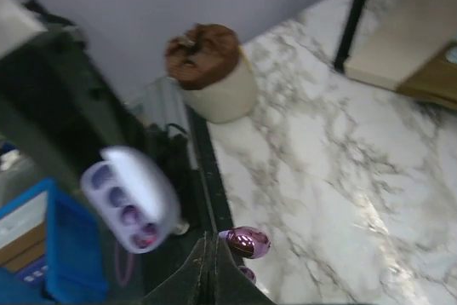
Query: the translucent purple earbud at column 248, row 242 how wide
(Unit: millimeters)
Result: ~13 mm
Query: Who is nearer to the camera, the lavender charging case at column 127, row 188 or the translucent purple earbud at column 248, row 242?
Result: The translucent purple earbud
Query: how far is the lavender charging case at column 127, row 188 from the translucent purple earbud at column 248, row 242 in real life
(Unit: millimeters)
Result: ~86 mm
